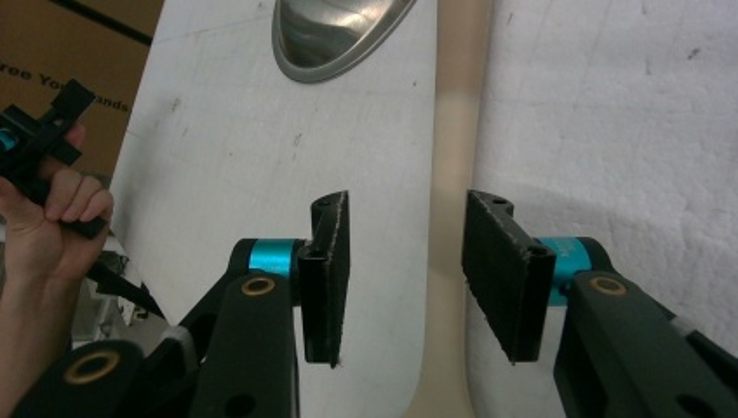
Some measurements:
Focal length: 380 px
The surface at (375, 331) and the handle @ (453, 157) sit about 3.0 inches from each other.
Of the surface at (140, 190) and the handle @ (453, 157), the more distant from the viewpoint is the surface at (140, 190).
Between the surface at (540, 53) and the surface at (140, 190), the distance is 16.6 inches.
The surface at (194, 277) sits 10.9 inches from the camera.
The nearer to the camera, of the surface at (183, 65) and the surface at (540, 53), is the surface at (540, 53).
